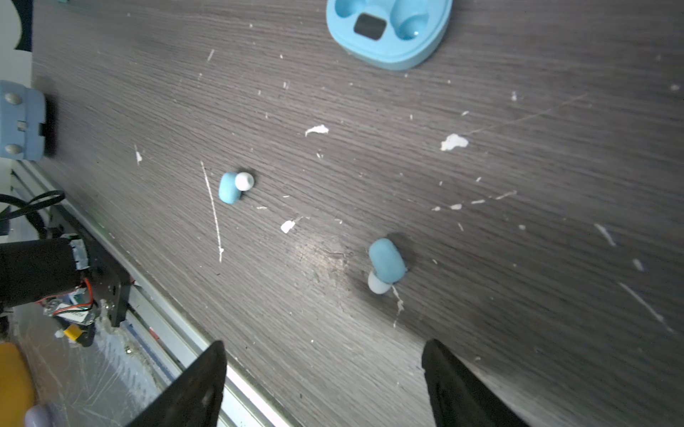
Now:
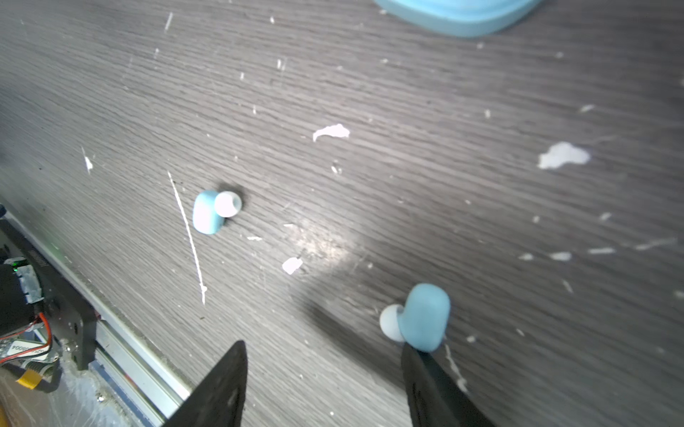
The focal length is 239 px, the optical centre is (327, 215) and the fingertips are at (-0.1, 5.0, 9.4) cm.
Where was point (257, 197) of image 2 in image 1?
[265, 177]
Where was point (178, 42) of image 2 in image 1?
[216, 69]
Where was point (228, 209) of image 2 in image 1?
[244, 184]
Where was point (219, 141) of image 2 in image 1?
[240, 138]
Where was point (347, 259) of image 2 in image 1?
[325, 219]
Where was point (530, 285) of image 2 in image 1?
[439, 227]
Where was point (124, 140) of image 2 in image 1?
[169, 138]
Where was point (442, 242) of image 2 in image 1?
[386, 202]
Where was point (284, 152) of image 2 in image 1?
[285, 144]
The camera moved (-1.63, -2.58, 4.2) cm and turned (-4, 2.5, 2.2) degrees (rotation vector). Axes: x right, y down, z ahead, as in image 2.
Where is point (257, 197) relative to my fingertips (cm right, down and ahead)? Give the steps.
Same point in image 1: (265, 177)
Lens distortion: small
Without the rotation = (265, 177) rotated by (4, -2.5, -2.2) degrees = (251, 162)
Disparity in y = 162 - 197 = -35 px
Pixels from centre = 162 - 215 = -53 px
Depth = (focal length · move down - pixels from centre · move ahead) / disparity = (239 · (-2.58) - (-53) · 4.2) / (-35) = (-616.62 - (-222.6)) / (-35) = -394.02 / (-35) = 11.3 cm
Right of the camera = (x - centre x) · depth / focal length = (257 - 327) · 11.3 / 239 = -3.3 cm
Down from the camera = (y - centre y) · depth / focal length = (197 - 215) · 11.3 / 239 = -0.9 cm
From the fingertips = (right, down, depth) - fingertips = (-3.3, -0.9, 11.3) - (-0.1, 5.0, 9.4) = (-3.2, -5.9, 1.9) cm
Between the fingers? no
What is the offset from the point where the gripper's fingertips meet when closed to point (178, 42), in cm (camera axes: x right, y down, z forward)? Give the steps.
Same point in image 1: (216, 69)
Lens distortion: small, but non-square pixels can throw off triangulation
Depth by eye ≈ 12.8 cm
Right of the camera ≈ -8.0 cm
Down from the camera ≈ -8.7 cm
From the fingertips = (right, down, depth) - fingertips = (-8.0, -8.7, 12.8) - (-0.1, 5.0, 9.4) = (-7.9, -13.7, 3.4) cm
Between the fingers? no
